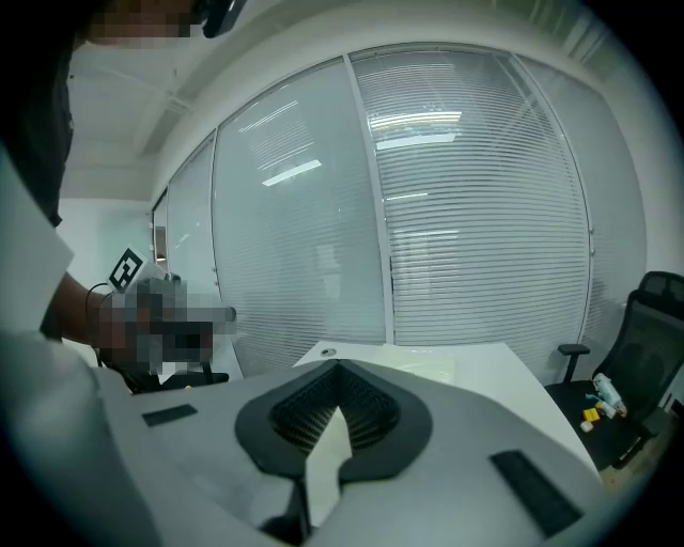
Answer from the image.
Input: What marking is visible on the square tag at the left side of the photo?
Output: The tag bears a black-and-white, blocky square marker pattern.
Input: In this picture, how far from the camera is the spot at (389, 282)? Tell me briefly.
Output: 60.1 centimeters or so.
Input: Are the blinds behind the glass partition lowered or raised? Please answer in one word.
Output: Lowered
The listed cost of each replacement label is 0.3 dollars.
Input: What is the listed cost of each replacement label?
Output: 0.3 dollars
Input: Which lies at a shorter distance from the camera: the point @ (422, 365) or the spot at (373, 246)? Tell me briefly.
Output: The point @ (422, 365) is closer.
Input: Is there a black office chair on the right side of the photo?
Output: Yes, there is.
